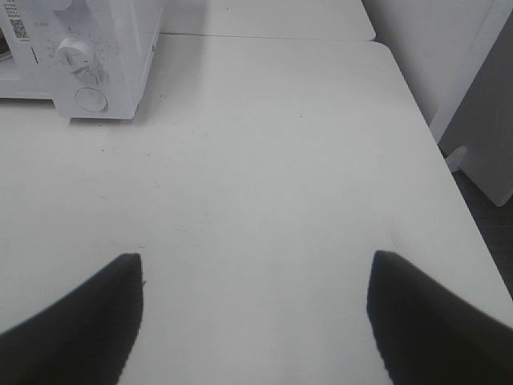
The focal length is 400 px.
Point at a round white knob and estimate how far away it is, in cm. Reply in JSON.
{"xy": [75, 55], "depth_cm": 42.8}
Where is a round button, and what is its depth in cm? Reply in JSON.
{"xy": [90, 99], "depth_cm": 49.1}
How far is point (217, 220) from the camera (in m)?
0.43
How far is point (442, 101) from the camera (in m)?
0.57
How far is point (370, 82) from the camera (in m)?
0.63
